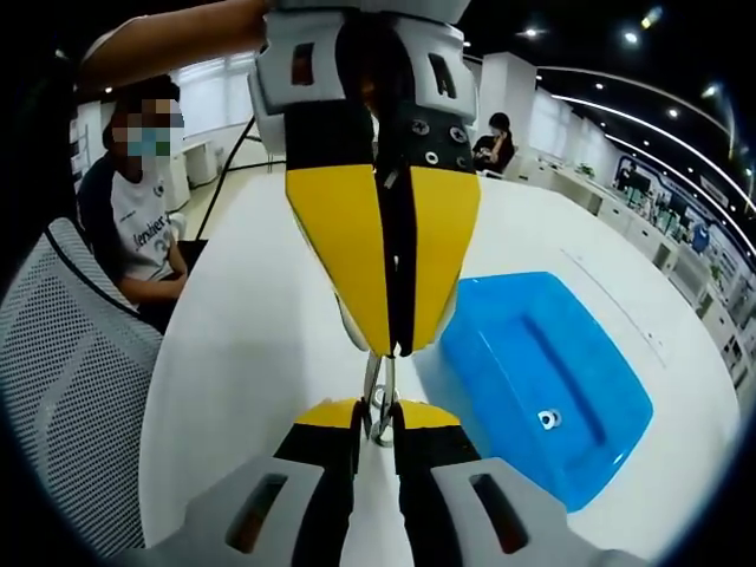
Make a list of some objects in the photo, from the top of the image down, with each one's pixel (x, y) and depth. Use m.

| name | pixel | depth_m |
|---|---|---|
| white cabinet | [201, 161] | 2.772 |
| white cabinet | [522, 169] | 3.230 |
| blue plastic basin | [553, 397] | 0.149 |

